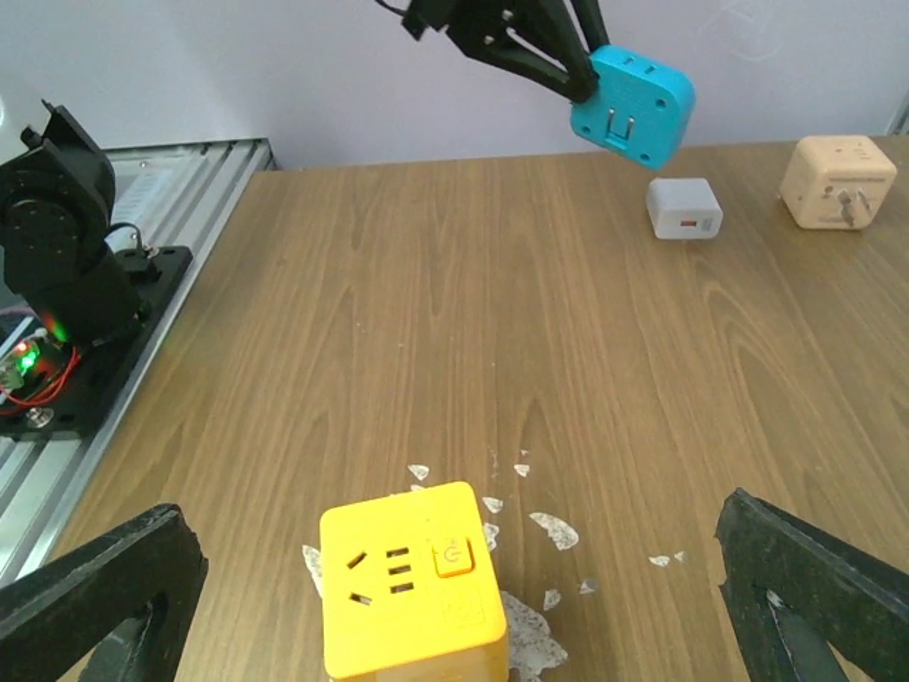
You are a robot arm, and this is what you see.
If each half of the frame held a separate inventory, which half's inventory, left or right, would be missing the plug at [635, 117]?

left

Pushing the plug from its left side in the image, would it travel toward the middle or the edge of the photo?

the edge

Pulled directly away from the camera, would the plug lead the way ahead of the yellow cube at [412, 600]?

yes

